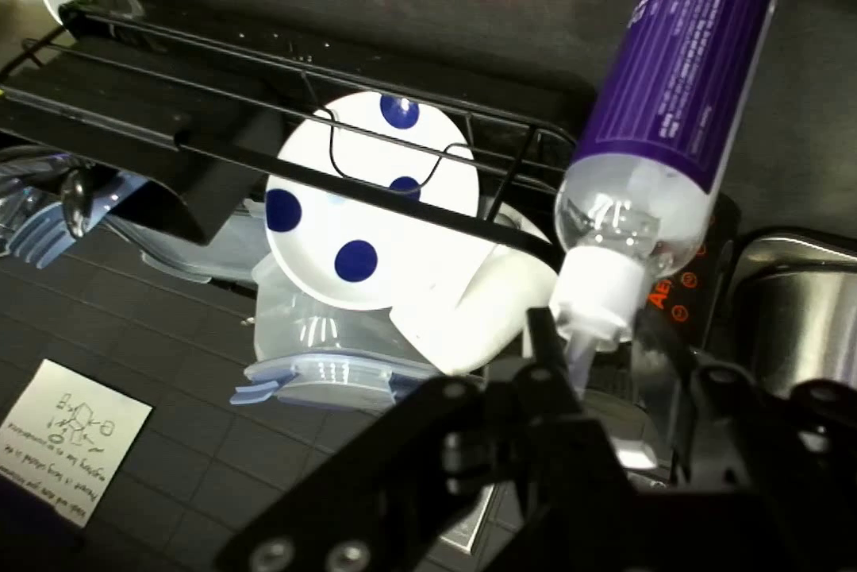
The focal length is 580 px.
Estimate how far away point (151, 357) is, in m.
0.666
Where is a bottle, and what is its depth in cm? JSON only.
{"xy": [639, 191], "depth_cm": 17.4}
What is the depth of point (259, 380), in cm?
42.9
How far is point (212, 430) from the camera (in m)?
0.618
